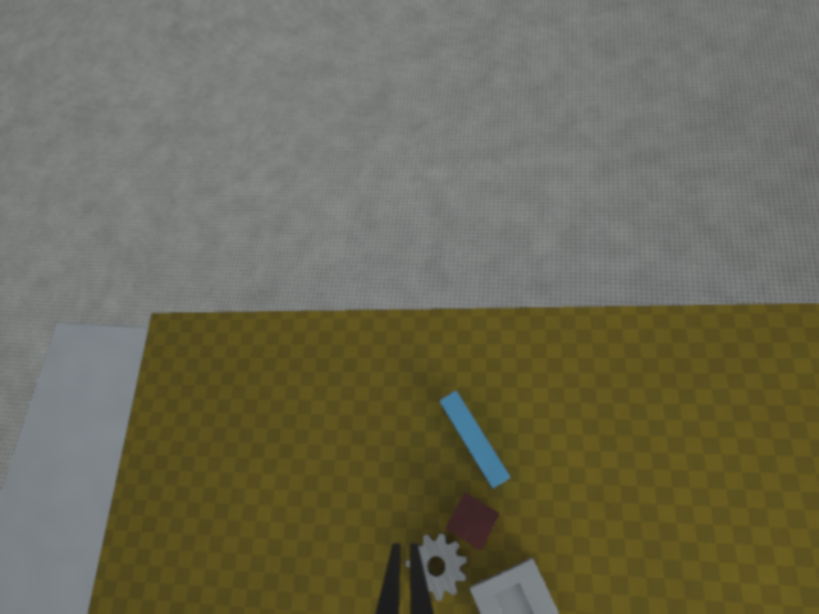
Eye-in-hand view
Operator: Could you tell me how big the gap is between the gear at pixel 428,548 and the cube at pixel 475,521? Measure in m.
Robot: 0.004
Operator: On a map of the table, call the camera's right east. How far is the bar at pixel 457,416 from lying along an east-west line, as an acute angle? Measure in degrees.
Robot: 60
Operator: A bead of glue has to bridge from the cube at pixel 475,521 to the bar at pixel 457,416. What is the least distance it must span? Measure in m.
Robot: 0.012
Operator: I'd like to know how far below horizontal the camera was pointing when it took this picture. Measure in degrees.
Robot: 68
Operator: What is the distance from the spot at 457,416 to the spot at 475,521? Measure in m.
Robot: 0.072
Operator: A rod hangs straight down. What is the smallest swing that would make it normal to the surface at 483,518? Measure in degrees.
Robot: 0
